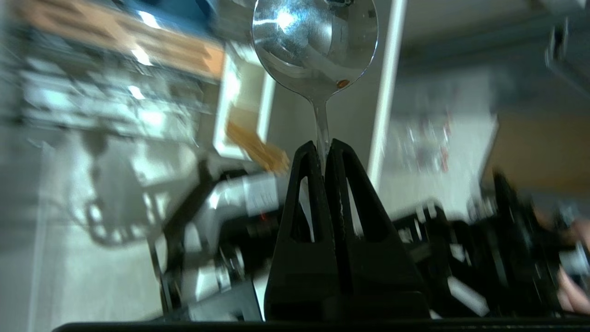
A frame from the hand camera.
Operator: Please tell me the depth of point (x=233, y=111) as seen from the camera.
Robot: 477 mm
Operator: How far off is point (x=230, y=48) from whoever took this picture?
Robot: 457 mm
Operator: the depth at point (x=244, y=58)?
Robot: 468 mm
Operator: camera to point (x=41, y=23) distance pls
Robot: 361 mm
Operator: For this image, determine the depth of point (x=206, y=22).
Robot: 438 mm
